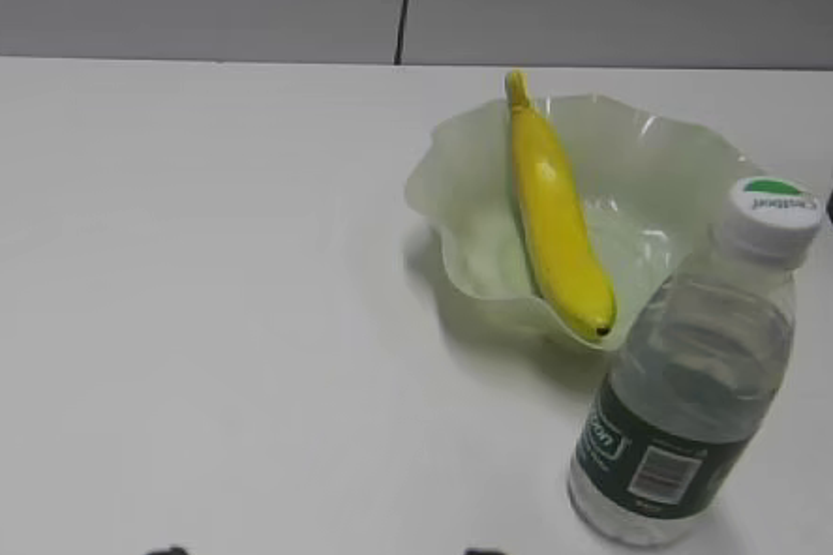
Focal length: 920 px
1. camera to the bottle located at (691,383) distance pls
It's about 346 mm away.
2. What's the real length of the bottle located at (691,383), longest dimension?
It measures roughly 164 mm.
